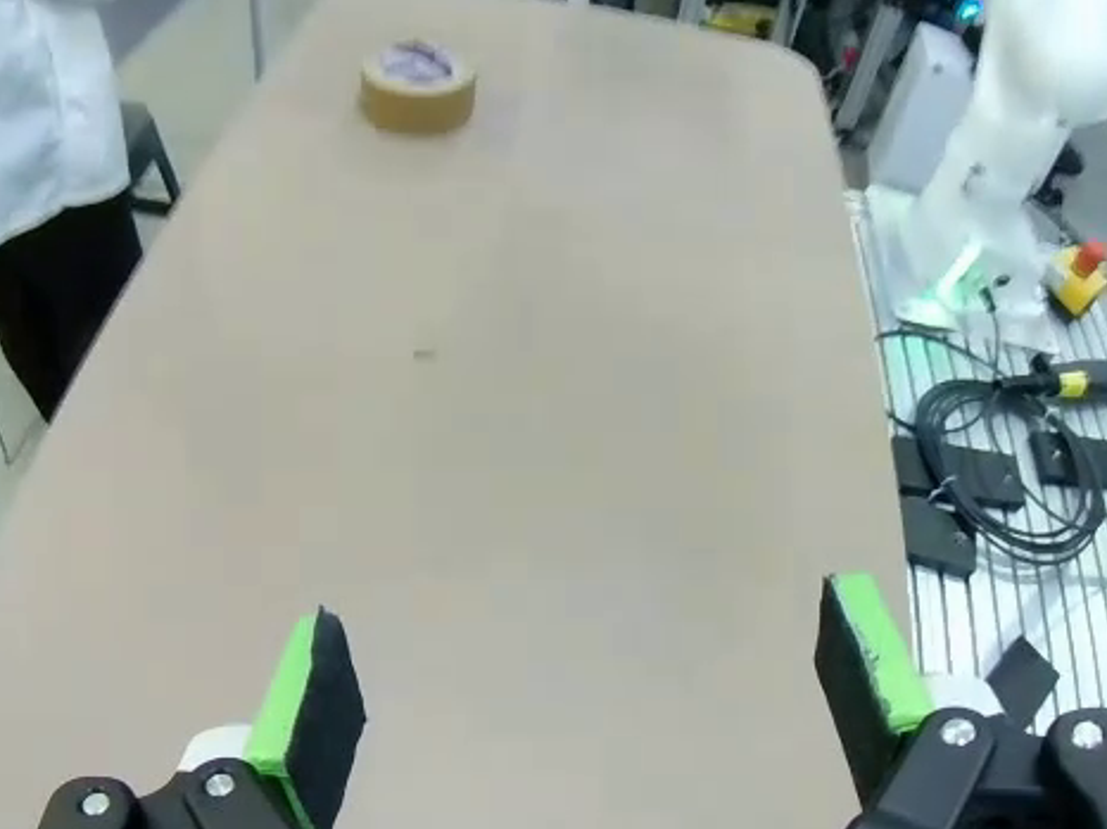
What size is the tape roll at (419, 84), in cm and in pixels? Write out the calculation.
True size ≈ 10.3 cm
Opposite edges: (362, 87), (473, 87)
Apparent size = 473 - 362 = 111 px
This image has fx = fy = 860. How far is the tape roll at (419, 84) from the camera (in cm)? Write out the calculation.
Distance from the camera = focal length × true size / apparent size = 860 × 10.3 / 111 = 79.8 cm
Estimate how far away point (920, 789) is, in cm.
8.0
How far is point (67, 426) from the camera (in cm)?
53.4
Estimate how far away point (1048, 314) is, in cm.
94.9
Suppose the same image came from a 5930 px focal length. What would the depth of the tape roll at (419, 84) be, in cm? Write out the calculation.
Distance from the camera = focal length × true size / apparent size = 5930 × 10.3 / 111 = 550.3 cm
